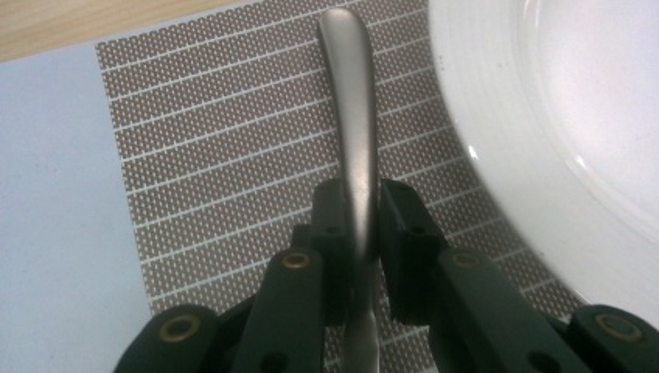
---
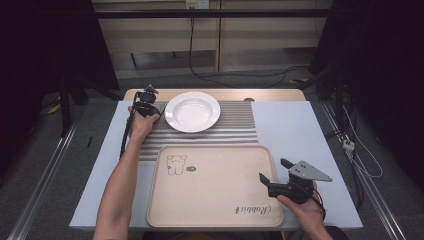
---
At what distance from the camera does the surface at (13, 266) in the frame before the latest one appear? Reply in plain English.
About 115 millimetres.
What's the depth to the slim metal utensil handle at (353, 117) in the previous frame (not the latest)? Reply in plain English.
The slim metal utensil handle at (353, 117) in the previous frame (not the latest) sits about 100 millimetres away.
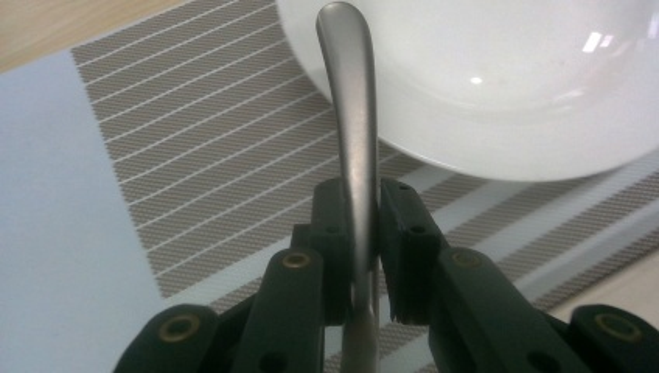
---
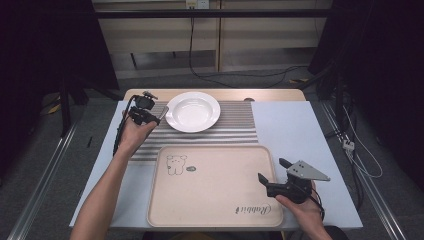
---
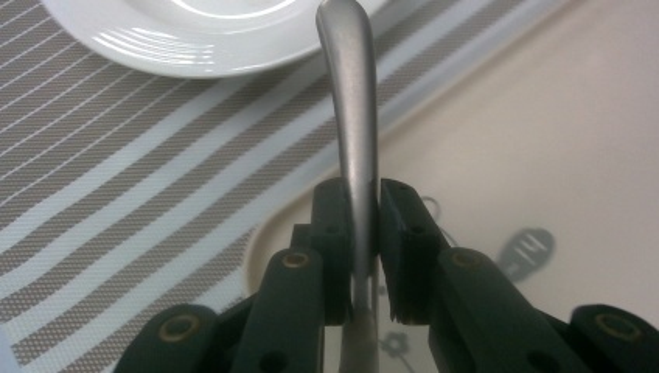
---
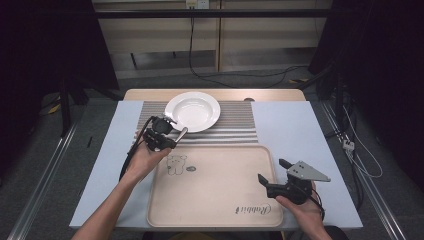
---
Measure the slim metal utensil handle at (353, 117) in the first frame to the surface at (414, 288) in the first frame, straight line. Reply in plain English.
About 51 millimetres.
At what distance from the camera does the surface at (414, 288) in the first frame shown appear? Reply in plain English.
I'd say 76 millimetres.
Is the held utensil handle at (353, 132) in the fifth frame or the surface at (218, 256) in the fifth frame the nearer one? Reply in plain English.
Going with the held utensil handle at (353, 132) in the fifth frame.
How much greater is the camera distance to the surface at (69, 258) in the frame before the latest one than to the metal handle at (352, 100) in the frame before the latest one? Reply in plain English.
by 68 millimetres
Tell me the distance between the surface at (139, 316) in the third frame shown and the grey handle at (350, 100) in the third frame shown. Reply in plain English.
137 millimetres
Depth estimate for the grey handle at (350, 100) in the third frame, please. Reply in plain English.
About 99 millimetres.
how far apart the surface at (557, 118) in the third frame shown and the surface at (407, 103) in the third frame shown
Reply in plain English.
The distance is about 67 millimetres.
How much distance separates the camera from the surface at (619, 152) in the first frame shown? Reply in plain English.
Approximately 119 millimetres.
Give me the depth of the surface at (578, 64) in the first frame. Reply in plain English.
Around 125 millimetres.
